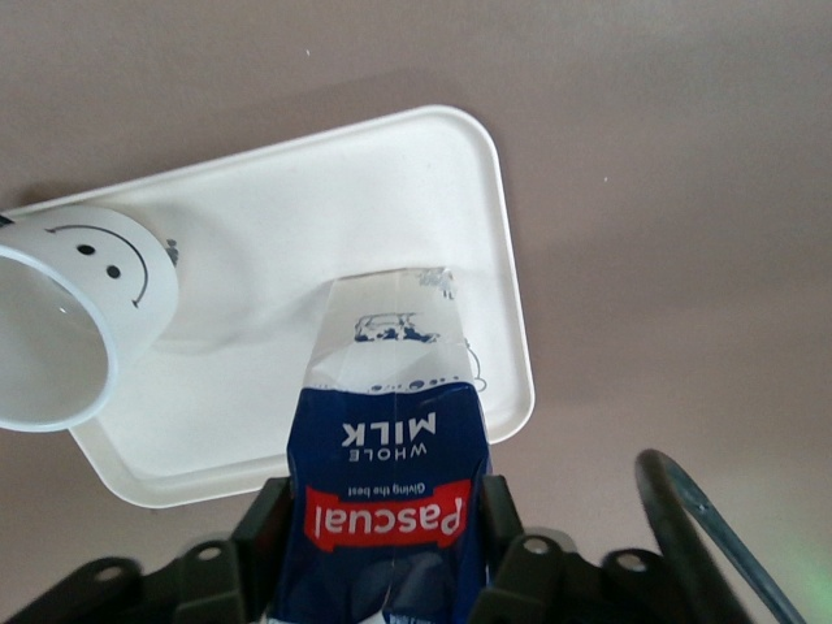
Give the two-axis move, ignoring depth, that centers the gripper on the cup. Tell me briefly.
Roughly 13.4 cm to the left and 6.8 cm up.
Operator here: in the gripper camera, should I jog up or down to aim at the tray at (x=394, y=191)? Tell me briefly.
Up, toward the tray.
With 6 cm more along my pointing direction, would I still be short of the tray?
yes
How far is the cup from where the picture was taken? Answer in a sentence.
I'd estimate 21.9 cm.
